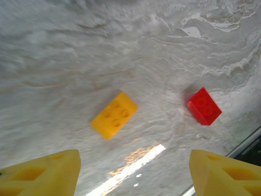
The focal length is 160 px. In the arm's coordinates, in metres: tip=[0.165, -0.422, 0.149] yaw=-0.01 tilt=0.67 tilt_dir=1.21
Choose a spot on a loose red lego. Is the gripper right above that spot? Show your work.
Loose red lego: at (204, 106)
Going straight down, the gripper lands at: (109, 140)
Error right in the image ≈ 0.131 m
Error up in the image ≈ 0.047 m
Image right, in the arm's axes = (cos(yaw), sin(yaw)) = (cos(-0.01), sin(-0.01)) = (1.000, -0.010)
Image up, in the arm's axes = (-sin(yaw), cos(yaw)) = (0.010, 1.000)
Move = error right × image right + error up × image up = 0.131 × (1.000, -0.010) + 0.047 × (0.010, 1.000) = (0.131, 0.046) m
Goal = tip + move = (0.165, -0.422) + (0.131, 0.046) = (0.296, -0.376) m
Distance to move = √(0.131² + 0.046²) = 0.139 m
Lined up (within 0.02 m)? 0.139 ≥ 0.02, so no
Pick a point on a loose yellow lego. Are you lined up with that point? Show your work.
Loose yellow lego: at (114, 115)
Going straight down, the gripper lands at: (109, 140)
Error right in the image ≈ 0.003 m
Error up in the image ≈ 0.032 m
Image right, in the arm's axes = (cos(yaw), sin(yaw)) = (cos(-0.01), sin(-0.01)) = (1.000, -0.010)
Image up, in the arm's axes = (-sin(yaw), cos(yaw)) = (0.010, 1.000)
Move = error right × image right + error up × image up = 0.003 × (1.000, -0.010) + 0.032 × (0.010, 1.000) = (0.003, 0.032) m
Goal = tip + move = (0.165, -0.422) + (0.003, 0.032) = (0.168, -0.390) m
Distance to move = √(0.003² + 0.032²) = 0.032 m
Lined up (within 0.02 m)? 0.032 ≥ 0.02, so no
